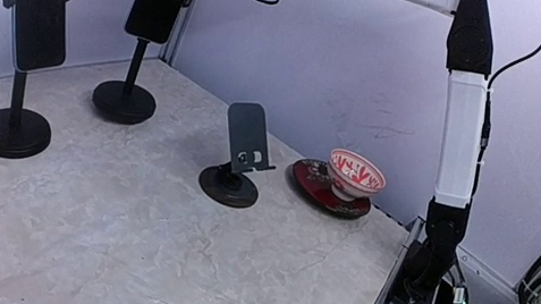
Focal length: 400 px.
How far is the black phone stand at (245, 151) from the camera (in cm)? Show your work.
Actual span: about 14.6 cm
Endpoints: (223, 203), (264, 110)
Apparent span = sqrt((264 - 223)^2 + (203 - 110)^2) = 102 px
Depth = focal length * actual span / apparent span = 400 * 14.6 / 102 = 57.3 cm
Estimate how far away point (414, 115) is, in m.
0.758
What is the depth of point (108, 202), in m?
0.471
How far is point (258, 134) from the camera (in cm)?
57.1
